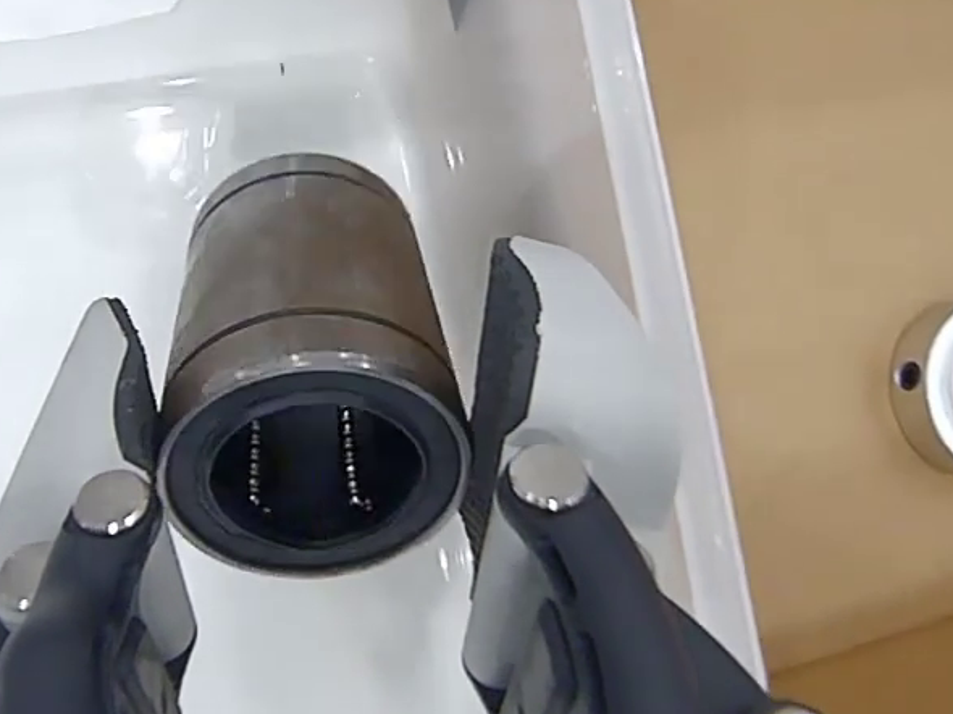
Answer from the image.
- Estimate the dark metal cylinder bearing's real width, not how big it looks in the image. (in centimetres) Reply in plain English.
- The dark metal cylinder bearing has a width of 4.2 centimetres.
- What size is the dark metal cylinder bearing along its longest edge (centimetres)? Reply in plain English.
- The real-world length of the dark metal cylinder bearing comes to approximately 7.3 centimetres.
